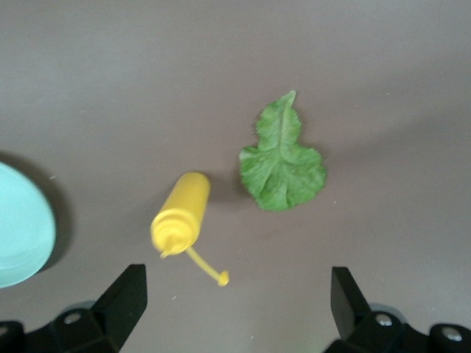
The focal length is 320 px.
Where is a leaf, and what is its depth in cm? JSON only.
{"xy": [282, 173], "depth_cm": 44.7}
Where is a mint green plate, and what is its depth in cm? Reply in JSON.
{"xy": [28, 224], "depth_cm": 44.4}
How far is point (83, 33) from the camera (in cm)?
38.9
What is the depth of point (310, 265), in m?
0.50
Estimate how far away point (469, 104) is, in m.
0.45
